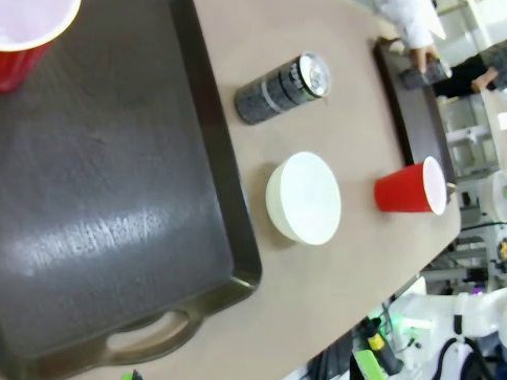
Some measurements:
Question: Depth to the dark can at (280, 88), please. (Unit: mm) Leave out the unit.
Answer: 393

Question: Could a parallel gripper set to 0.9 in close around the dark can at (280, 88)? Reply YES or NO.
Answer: NO

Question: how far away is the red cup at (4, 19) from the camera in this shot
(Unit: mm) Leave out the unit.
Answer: 253

